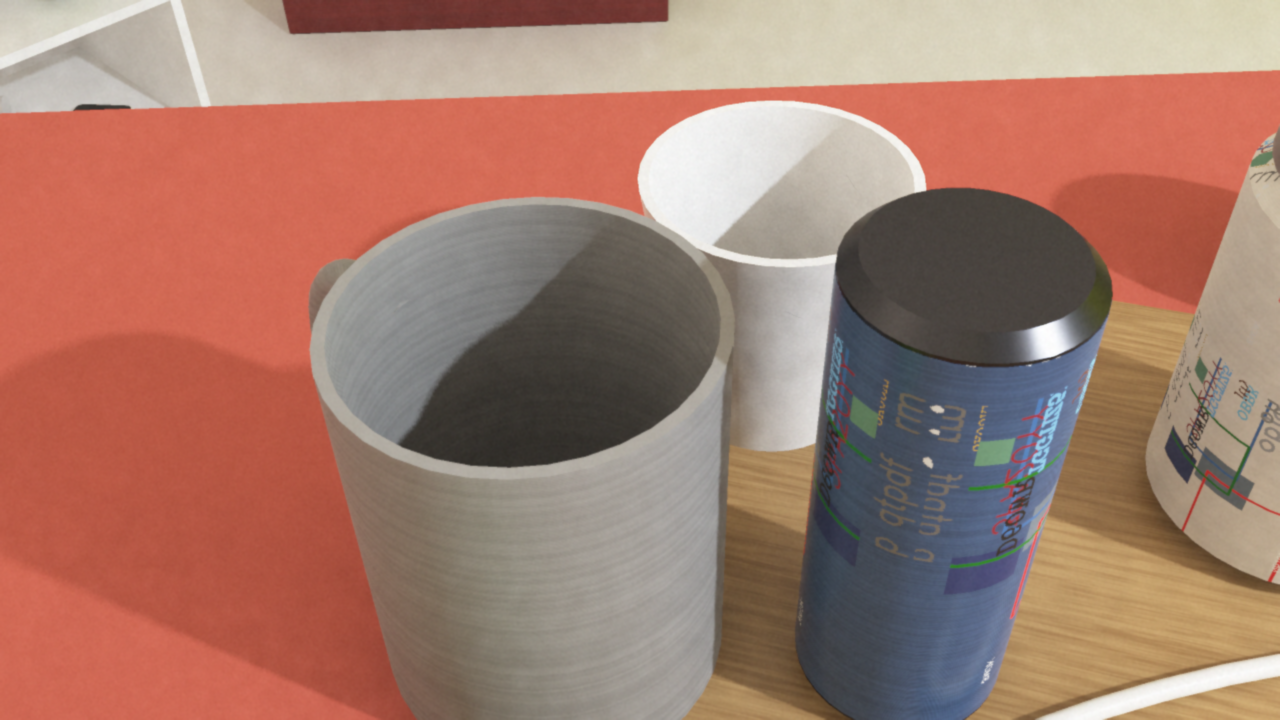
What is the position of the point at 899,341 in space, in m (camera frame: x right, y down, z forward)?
(0.048, -0.003, 0.235)

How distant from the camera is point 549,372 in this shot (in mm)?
341

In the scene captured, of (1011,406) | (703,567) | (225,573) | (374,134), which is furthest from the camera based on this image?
(374,134)

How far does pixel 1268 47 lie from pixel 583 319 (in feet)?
7.39

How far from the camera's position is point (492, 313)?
0.32m

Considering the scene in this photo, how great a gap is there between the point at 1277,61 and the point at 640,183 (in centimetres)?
217.4

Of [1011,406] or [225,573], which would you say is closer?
[1011,406]

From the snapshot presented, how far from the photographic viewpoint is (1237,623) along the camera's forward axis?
1.124ft

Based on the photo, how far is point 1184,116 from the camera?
525 millimetres

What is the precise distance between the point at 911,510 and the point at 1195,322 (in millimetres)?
131

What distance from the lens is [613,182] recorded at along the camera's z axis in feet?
1.63

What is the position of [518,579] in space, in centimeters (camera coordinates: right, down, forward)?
(-2.5, 4.5, 26.0)

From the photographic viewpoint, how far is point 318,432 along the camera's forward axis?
402mm

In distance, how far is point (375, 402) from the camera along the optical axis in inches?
12.14

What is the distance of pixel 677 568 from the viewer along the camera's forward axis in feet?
0.92

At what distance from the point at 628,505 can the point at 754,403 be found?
0.414 feet

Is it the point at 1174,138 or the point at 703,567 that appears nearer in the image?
the point at 703,567
